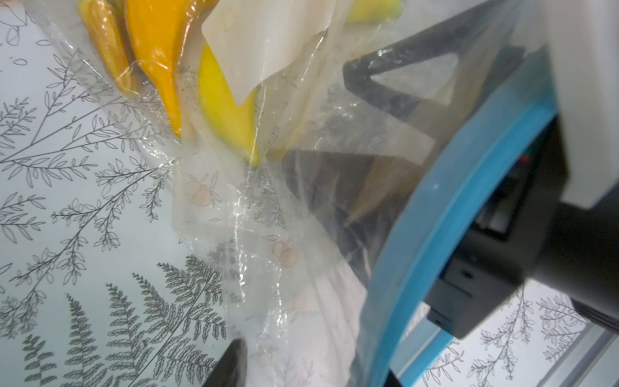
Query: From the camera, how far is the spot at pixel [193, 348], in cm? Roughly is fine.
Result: 13 centimeters.
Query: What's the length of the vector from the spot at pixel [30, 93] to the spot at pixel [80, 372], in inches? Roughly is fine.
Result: 5 inches.
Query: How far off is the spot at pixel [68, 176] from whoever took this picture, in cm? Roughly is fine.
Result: 13 centimeters.
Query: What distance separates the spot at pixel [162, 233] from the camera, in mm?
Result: 139 millimeters.
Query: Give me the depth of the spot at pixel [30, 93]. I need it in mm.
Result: 135 millimeters.
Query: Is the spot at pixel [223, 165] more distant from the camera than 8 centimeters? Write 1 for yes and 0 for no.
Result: 1
